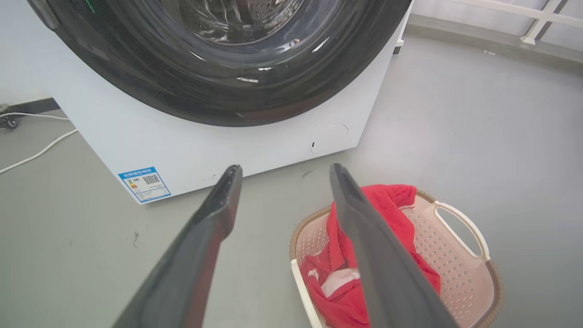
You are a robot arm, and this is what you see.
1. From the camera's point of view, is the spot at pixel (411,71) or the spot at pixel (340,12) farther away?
the spot at pixel (411,71)
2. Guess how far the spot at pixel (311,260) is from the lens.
17.3 in
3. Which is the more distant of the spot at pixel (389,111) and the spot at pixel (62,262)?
the spot at pixel (389,111)
